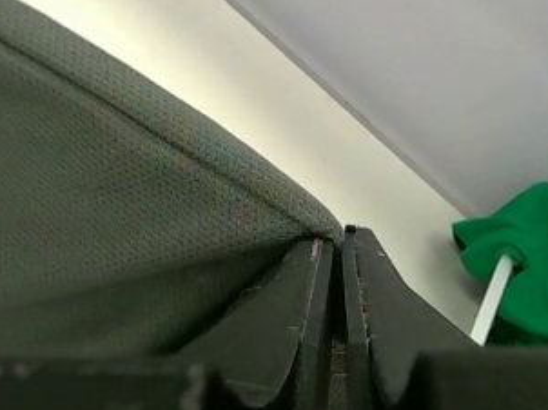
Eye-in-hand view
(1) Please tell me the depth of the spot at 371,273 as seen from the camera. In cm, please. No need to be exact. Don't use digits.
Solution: eleven centimetres
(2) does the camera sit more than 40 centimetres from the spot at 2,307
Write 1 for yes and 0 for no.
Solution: 0
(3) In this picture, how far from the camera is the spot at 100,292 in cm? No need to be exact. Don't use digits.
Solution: fifteen centimetres
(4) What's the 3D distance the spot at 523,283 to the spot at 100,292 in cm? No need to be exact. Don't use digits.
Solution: fifty-six centimetres
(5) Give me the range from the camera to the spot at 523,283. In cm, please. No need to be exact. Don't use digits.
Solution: sixty-four centimetres
